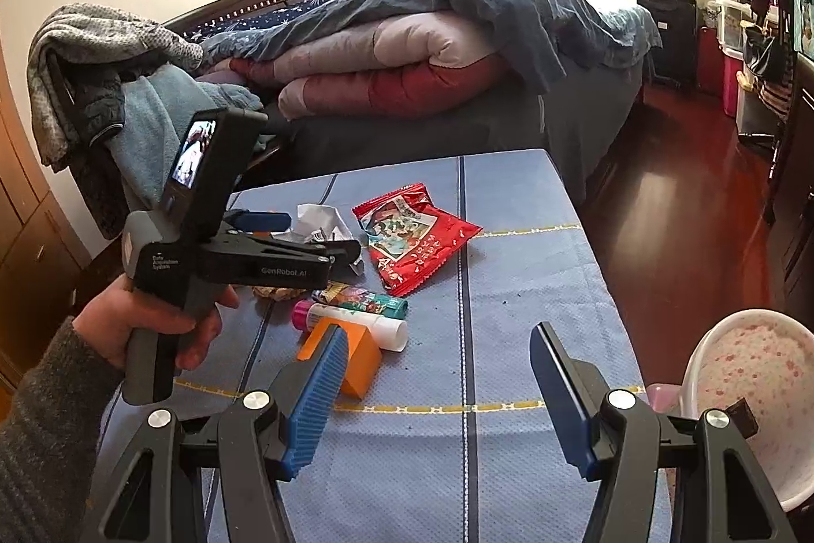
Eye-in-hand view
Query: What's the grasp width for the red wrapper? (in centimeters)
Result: Maybe 8.0 cm.
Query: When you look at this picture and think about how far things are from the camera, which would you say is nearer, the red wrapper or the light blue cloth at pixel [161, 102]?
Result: It looks like the red wrapper is nearer.
